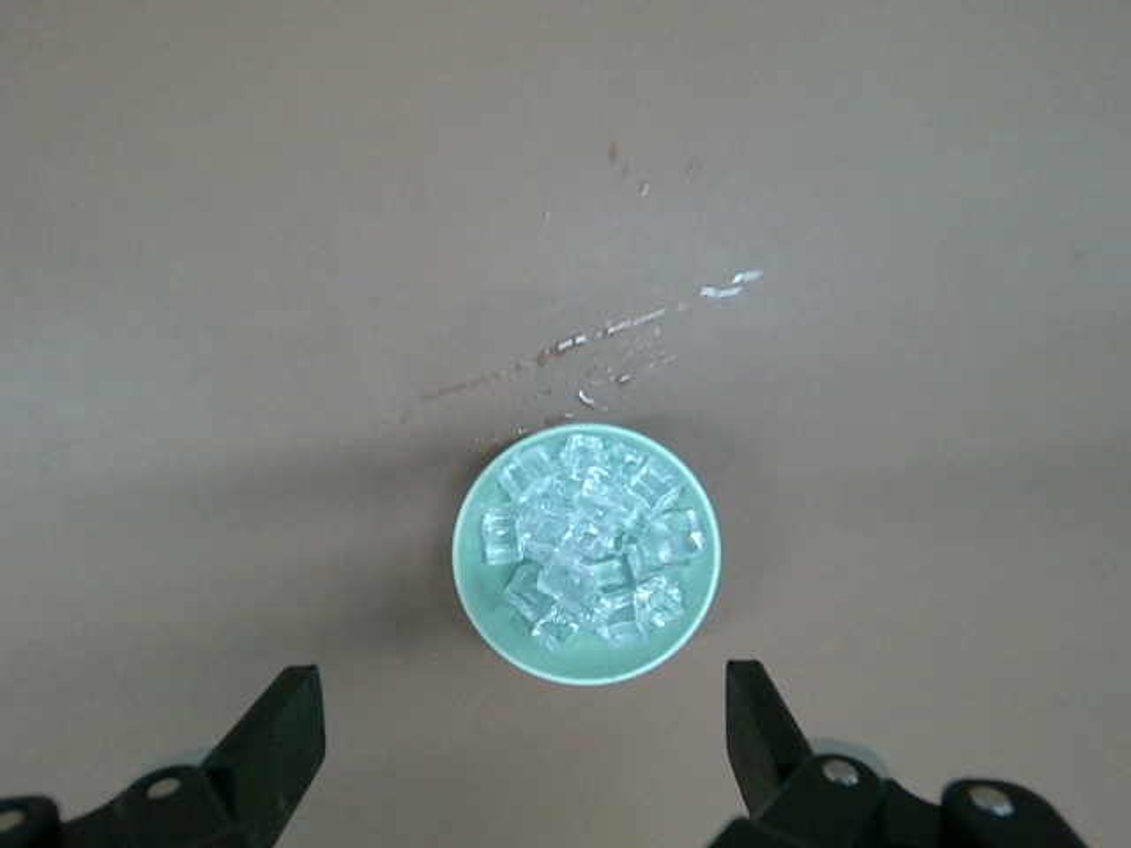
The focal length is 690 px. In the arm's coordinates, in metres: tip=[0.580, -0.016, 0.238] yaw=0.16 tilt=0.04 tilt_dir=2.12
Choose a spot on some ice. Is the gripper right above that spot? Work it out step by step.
Ice: pixel (500, 522)
Where the gripper would land: (551, 514)
Offset right in the picture ≈ -0.026 m
Offset up in the picture ≈ -0.003 m
Picture right, in the arm's axes = (cos(yaw), sin(yaw)) = (cos(0.16), sin(0.16)) = (0.987, 0.159)
Picture up, in the arm's axes = (-sin(yaw), cos(yaw)) = (-0.159, 0.987)
Move = offset right × picture right + offset up × picture up = -0.026 × (0.987, 0.159) + (-0.003) × (-0.159, 0.987) = (-0.025, -0.007) m
New position = tip + move = (0.580, -0.016) + (-0.025, -0.007) = (0.555, -0.023) m
Length of the move = √((-0.025)² + (-0.007)²) = 0.026 m
Lined up (within 0.02 m)? 0.026 ≥ 0.02, so no
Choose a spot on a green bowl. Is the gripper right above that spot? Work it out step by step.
Green bowl: pixel (587, 661)
Where the gripper would land: (551, 514)
Offset right in the picture ≈ 0.018 m
Offset up in the picture ≈ -0.078 m
Picture right, in the arm's axes = (cos(yaw), sin(yaw)) = (cos(0.16), sin(0.16)) = (0.987, 0.159)
Picture up, in the arm's axes = (-sin(yaw), cos(yaw)) = (-0.159, 0.987)
Move = offset right × picture right + offset up × picture up = 0.018 × (0.987, 0.159) + (-0.078) × (-0.159, 0.987) = (0.030, -0.074) m
New position = tip + move = (0.580, -0.016) + (0.030, -0.074) = (0.610, -0.090) m
Length of the move = √(0.030² + (-0.074)²) = 0.080 m
Lined up (within 0.02 m)? 0.080 ≥ 0.02, so no
